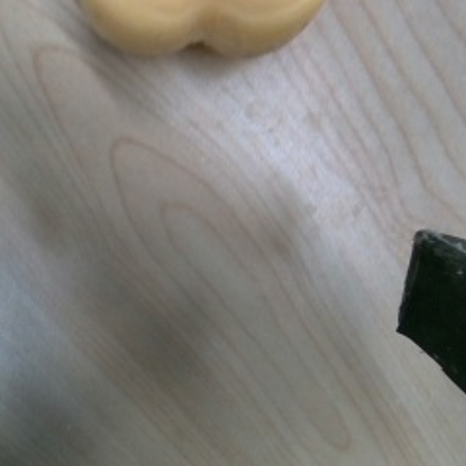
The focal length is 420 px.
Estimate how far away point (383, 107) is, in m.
0.12
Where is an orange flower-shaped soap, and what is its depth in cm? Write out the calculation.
Pixel: (243, 28)
Edge pixels: (94, 28), (301, 28)
Span in the image = 301 - 94 = 207 px
Actual span ≈ 4.5 cm
Depth = focal length * actual span / span in the image = 420 * 4.5 / 207 = 9.1 cm
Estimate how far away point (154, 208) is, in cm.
11.6
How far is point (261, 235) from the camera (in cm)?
12.1
